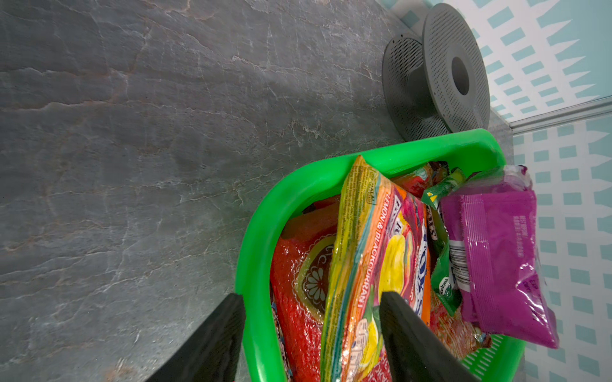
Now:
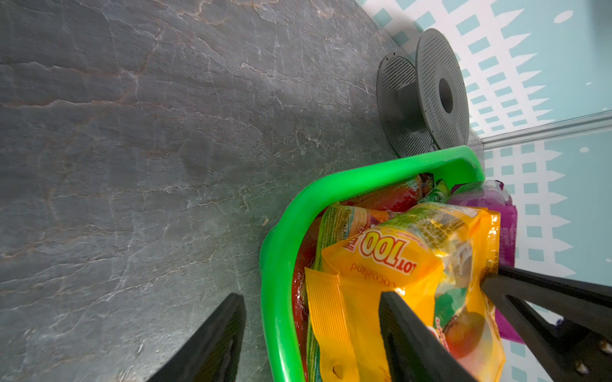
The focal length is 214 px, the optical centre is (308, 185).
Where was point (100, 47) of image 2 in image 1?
[90, 49]
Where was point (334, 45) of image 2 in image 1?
[332, 32]
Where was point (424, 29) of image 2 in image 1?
[433, 4]
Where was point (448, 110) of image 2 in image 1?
[464, 91]
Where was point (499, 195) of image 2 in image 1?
[519, 180]
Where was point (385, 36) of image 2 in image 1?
[391, 18]
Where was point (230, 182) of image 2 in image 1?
[223, 176]
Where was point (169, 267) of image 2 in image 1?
[163, 261]
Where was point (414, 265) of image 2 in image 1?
moved
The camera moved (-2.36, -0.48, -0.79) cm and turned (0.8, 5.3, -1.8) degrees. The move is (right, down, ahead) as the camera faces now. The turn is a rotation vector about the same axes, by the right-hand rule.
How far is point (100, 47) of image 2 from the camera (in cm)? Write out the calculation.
Same point in image 1: (90, 49)
Lens distortion: small, but non-square pixels can throw off triangulation
Depth ≈ 14.9 cm
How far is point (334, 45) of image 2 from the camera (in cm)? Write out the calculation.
Same point in image 1: (332, 32)
Lens distortion: small, but non-square pixels can throw off triangulation
Depth ≈ 29.6 cm
